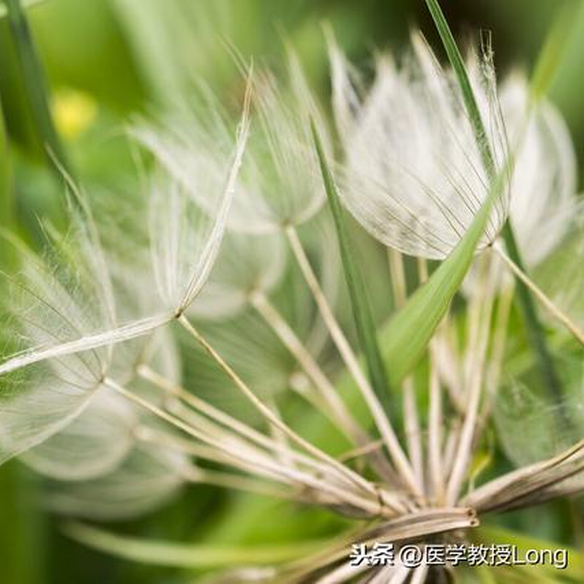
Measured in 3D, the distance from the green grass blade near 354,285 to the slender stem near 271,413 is 0.6 inches.
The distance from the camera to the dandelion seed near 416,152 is 6.6 inches.
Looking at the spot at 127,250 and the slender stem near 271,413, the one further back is the spot at 127,250.
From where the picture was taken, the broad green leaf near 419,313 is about 6.0 inches away.
